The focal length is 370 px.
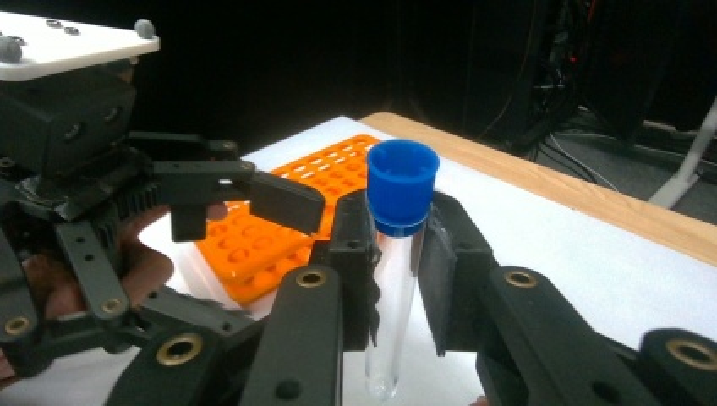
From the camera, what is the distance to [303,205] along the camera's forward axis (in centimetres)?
18.7

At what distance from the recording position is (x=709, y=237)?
37.0cm

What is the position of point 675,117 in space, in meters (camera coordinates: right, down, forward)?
(1.453, -0.387, 1.667)

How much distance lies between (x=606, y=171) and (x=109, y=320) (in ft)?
6.078

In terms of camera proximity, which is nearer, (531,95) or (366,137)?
(366,137)

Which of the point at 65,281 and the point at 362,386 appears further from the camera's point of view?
the point at 362,386

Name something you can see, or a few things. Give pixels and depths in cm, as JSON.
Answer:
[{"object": "tube", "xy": [394, 254], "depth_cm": 7.9}]

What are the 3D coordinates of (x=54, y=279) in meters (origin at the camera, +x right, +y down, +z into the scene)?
(-0.108, 0.028, 0.130)

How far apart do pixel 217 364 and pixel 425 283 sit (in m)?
0.052

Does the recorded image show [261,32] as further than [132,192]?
Yes

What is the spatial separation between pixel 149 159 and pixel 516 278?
0.175 metres

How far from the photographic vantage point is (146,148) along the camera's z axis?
0.605ft

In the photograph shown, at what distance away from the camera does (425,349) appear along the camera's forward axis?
27.5 cm

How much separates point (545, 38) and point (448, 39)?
0.569 metres

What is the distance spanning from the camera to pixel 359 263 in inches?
2.96

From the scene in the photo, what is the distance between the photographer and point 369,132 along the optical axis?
58.2 cm

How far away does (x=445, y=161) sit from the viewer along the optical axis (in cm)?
49.3

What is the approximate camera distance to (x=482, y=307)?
0.073m
